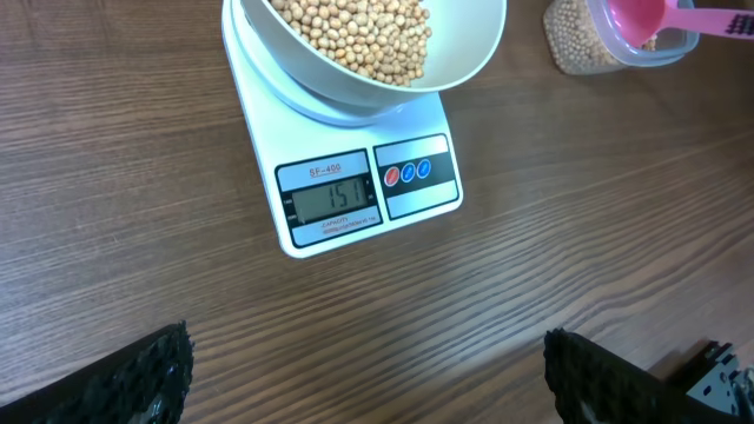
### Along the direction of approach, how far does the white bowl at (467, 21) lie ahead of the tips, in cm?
21.8cm more.

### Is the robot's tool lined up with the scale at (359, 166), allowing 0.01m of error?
nope

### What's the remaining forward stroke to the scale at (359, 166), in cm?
About 18.6cm.

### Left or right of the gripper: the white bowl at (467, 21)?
Looks like right.

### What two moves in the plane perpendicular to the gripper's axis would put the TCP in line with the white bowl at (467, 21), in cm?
The gripper should go 6.0cm right and 7.5cm up.

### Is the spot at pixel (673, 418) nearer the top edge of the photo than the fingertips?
Nope.

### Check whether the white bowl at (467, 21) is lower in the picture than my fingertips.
Nope.

